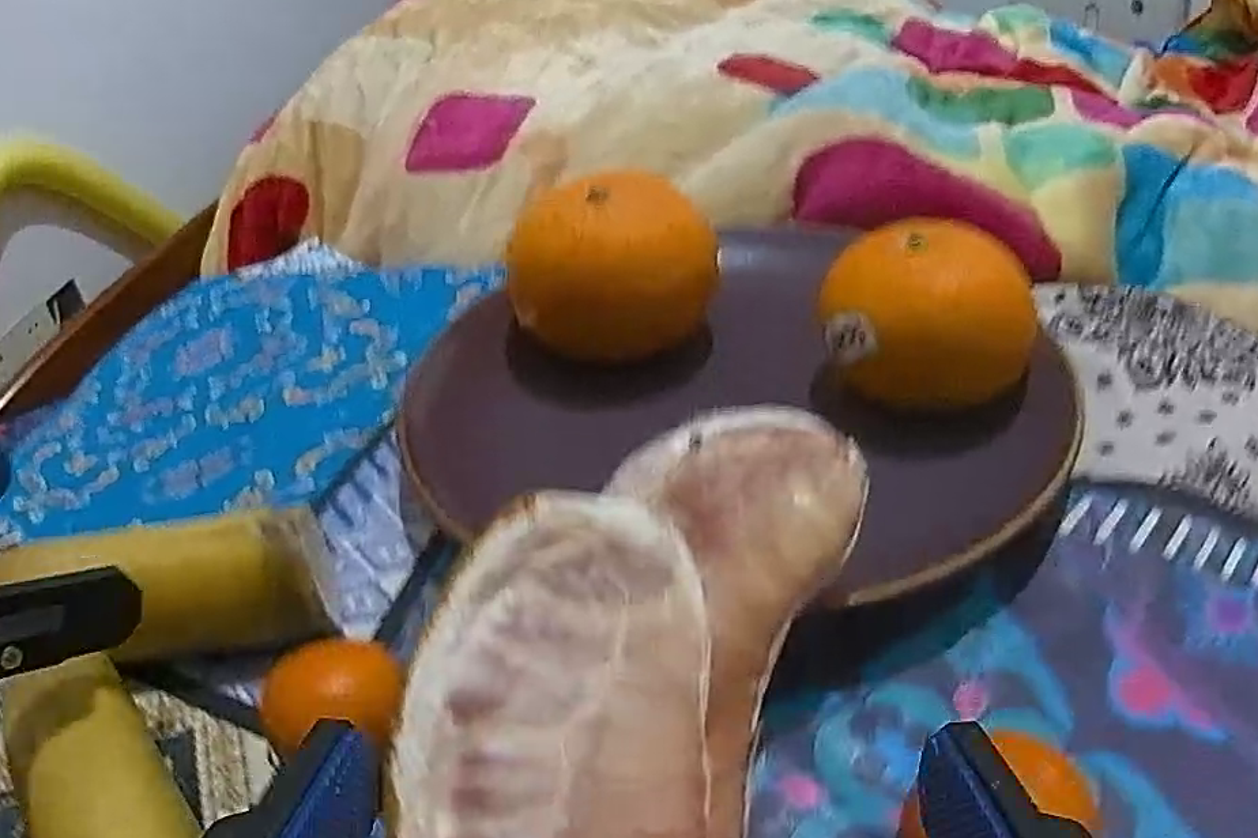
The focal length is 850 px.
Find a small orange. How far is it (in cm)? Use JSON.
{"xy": [610, 257], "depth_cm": 23.4}
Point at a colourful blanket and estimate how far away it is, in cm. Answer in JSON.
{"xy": [1238, 165], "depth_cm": 45.4}
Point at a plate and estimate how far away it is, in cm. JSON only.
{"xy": [497, 423], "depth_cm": 24.7}
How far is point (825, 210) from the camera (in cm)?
42.2
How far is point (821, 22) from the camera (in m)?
0.721
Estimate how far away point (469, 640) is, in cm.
12.5
